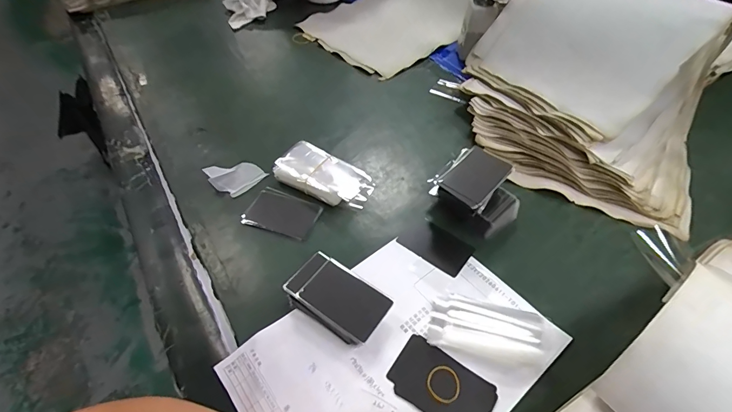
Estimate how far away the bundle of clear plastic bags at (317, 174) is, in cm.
53.1
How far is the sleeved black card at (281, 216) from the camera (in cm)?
50.4
